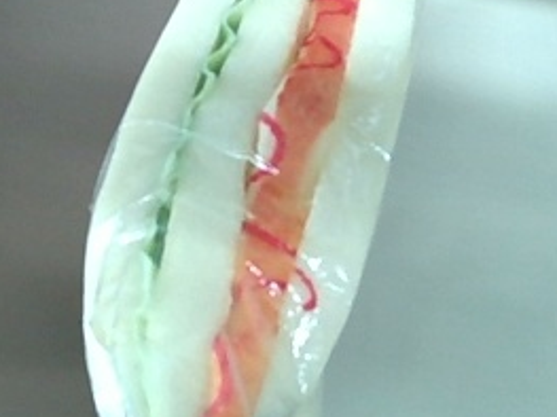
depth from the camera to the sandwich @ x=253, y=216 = 0.132 meters
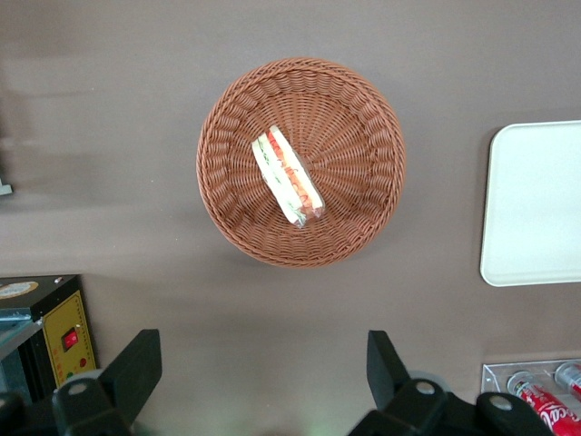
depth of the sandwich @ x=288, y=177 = 0.457 meters
